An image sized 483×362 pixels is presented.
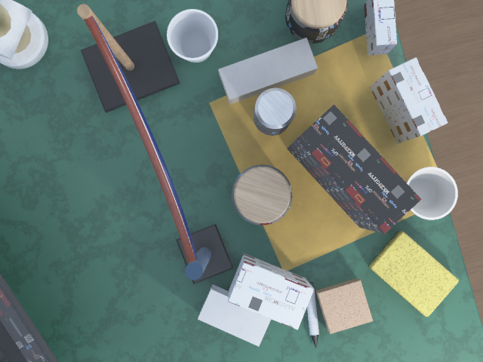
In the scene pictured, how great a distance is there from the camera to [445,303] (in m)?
1.297

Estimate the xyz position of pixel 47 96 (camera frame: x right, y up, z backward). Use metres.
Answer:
(-0.278, 0.120, -1.301)

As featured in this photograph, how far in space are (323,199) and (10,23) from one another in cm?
48.9

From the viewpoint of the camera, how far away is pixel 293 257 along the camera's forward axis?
4.256 feet

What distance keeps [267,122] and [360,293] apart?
0.283m

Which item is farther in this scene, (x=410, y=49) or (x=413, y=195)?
(x=410, y=49)

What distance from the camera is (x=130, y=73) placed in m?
1.287

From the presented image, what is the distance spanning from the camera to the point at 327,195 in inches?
51.14

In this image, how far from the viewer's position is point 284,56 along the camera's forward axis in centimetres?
123.9

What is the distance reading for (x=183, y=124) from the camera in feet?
4.269

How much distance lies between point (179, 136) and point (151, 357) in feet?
1.041

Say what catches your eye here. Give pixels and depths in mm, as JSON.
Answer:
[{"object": "jar", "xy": [262, 194], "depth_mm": 1174}, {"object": "box", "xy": [407, 102], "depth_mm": 1133}]

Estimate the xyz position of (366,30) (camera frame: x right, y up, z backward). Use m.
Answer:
(0.178, 0.215, -1.297)

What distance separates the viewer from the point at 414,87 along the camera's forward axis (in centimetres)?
113.3

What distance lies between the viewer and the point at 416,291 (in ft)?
4.161

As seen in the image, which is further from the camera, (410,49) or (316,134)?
(410,49)

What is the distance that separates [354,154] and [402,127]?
6.42 inches
